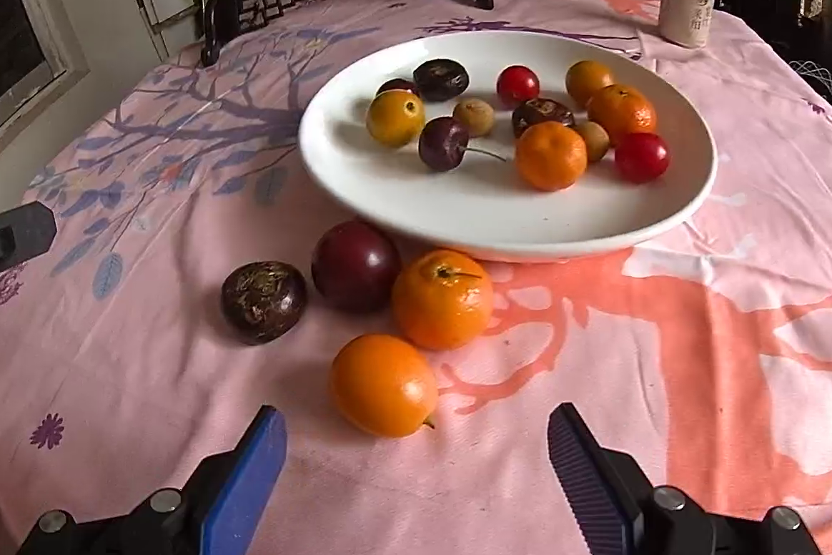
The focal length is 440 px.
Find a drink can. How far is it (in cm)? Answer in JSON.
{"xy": [687, 9], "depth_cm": 34.4}
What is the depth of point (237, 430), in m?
0.168
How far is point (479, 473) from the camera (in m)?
0.150
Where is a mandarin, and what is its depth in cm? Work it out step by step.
Location: (441, 300)
Endpoints: (398, 327), (488, 273)
Size in the image = √((488 − 398)² + (327 − 273)²) = 105 px
True size ≈ 4.1 cm
Depth = focal length × true size ÷ size in the image = 440 × 4.1 ÷ 105 = 17.2 cm
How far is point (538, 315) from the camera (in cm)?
18.9
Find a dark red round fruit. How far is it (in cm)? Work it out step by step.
Location: (356, 265)
Endpoints: (339, 311), (370, 224)
Size in the image = √((370 − 339)² + (311 − 224)²) = 92 px
True size ≈ 4.0 cm
Depth = focal length × true size ÷ size in the image = 440 × 4.0 ÷ 92 = 19.1 cm
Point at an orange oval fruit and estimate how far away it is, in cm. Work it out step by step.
Location: (383, 385)
Endpoints: (331, 386), (437, 386)
Size in the image = 437 − 331 = 106 px
True size ≈ 3.8 cm
Depth = focal length × true size ÷ size in the image = 440 × 3.8 ÷ 106 = 15.8 cm
